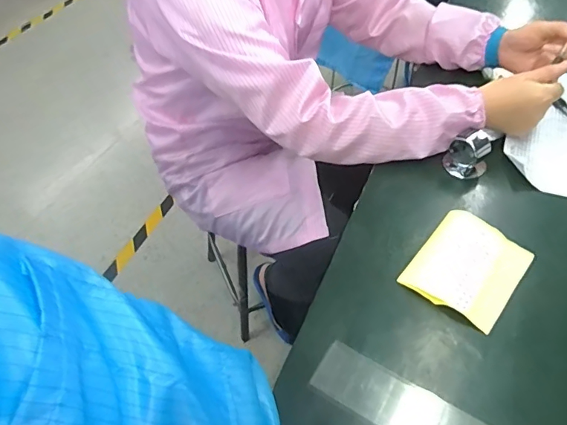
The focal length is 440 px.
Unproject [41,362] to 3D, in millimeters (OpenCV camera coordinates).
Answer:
(-86, 53, 156)

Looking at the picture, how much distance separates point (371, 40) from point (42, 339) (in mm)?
760

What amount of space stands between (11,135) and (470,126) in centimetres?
202.0

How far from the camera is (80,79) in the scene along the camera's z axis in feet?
7.021

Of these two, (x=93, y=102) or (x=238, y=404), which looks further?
(x=93, y=102)

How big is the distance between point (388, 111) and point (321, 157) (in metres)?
0.105

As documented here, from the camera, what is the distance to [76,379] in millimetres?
168

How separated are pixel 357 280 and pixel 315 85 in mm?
264

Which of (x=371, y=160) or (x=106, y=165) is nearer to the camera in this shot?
(x=371, y=160)

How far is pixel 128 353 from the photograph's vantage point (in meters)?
0.209

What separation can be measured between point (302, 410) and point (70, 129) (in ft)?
6.488

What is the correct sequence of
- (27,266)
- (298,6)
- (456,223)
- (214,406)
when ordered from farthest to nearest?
(298,6) → (456,223) → (214,406) → (27,266)

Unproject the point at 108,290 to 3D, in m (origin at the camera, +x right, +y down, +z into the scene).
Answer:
(-0.083, 0.037, 0.210)

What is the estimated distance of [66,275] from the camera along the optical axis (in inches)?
7.69

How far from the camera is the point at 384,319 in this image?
0.448 m

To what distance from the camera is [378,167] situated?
59.0cm

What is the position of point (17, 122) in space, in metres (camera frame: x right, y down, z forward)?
(-1.203, -0.405, 1.995)

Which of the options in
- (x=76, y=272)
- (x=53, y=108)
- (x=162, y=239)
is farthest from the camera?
(x=53, y=108)

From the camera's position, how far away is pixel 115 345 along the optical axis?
206 mm

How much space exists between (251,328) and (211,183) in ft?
1.858

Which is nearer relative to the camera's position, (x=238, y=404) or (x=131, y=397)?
(x=131, y=397)

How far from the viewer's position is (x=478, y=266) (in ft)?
1.532

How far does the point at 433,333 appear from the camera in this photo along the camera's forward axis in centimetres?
43.6
